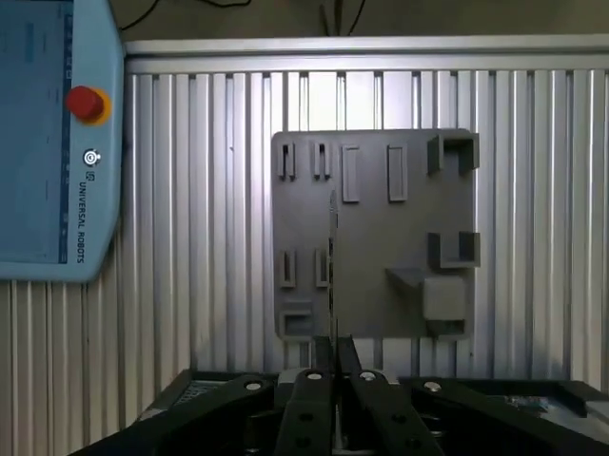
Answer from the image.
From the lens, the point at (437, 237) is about 14 in away.
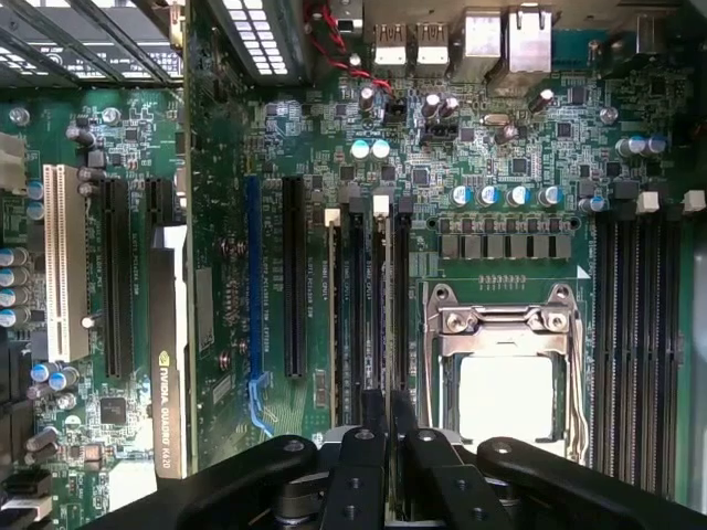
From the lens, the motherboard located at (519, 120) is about 8 in away.
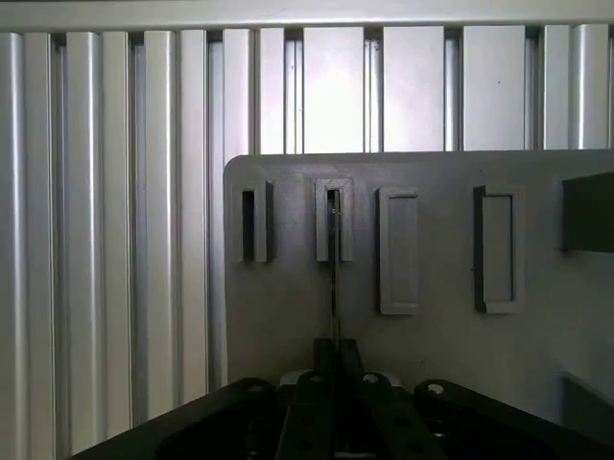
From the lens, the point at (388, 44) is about 7 in away.
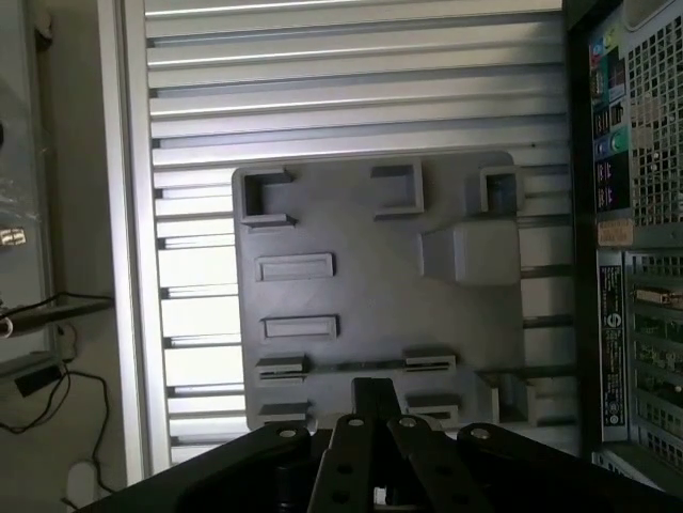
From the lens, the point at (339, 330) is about 13 in away.
